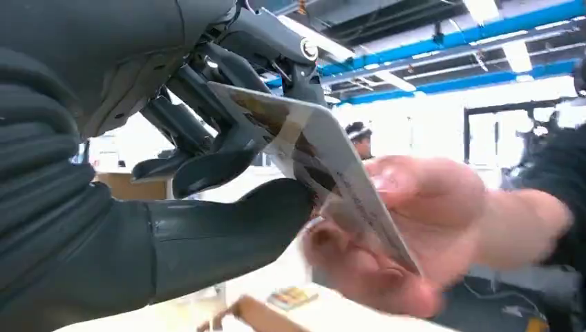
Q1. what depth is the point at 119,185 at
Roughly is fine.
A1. It's about 84 cm away.

